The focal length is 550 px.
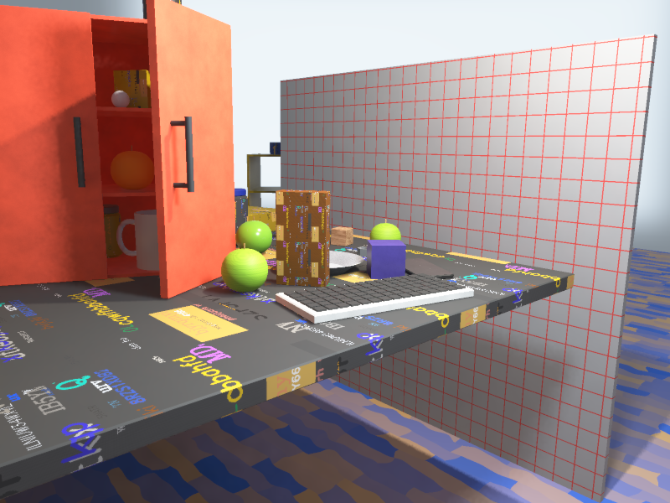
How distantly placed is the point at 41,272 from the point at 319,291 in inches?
19.45

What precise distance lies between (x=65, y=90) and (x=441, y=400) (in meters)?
1.341

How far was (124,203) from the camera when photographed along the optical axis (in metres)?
1.214

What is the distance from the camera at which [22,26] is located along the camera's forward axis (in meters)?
0.882

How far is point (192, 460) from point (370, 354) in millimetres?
1060

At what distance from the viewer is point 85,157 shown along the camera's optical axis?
947 millimetres

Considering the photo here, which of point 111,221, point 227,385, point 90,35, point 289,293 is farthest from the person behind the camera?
point 111,221

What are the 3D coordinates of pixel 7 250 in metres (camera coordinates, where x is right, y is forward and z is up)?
(-0.555, 0.933, 0.002)

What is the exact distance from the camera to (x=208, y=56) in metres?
0.934

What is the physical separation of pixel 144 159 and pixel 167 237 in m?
0.249

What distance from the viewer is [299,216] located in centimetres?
95.0

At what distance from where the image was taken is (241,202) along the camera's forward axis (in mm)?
1327

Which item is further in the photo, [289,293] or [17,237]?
[17,237]

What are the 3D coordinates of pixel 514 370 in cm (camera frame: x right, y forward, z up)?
(49.7, 152.0, -32.8)

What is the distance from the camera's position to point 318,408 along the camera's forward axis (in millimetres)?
1866

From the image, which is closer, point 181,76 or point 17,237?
point 181,76

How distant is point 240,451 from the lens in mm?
1600

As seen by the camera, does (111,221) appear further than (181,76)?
Yes

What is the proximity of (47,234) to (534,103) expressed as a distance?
1145 millimetres

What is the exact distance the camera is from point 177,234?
2.909 feet

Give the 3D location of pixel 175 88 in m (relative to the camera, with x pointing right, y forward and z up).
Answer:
(-0.248, 0.852, 0.253)

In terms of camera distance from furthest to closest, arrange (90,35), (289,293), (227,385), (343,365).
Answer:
(90,35), (289,293), (343,365), (227,385)

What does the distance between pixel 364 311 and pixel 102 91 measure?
30.27 inches
